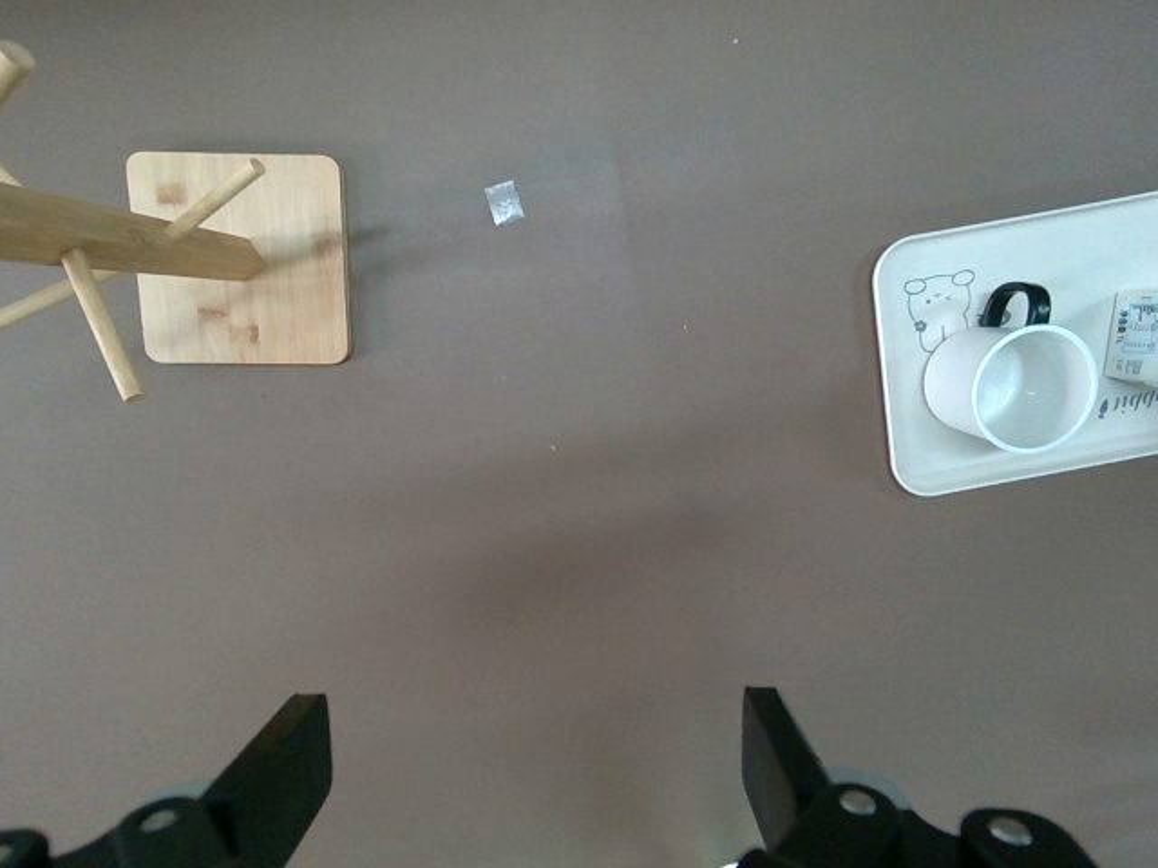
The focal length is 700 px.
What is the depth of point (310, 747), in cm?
14.0
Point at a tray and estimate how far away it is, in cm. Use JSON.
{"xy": [1088, 252], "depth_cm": 57.4}
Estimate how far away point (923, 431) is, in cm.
59.6
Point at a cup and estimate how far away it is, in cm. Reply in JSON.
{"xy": [1010, 387], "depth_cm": 59.4}
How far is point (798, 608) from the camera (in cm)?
62.2
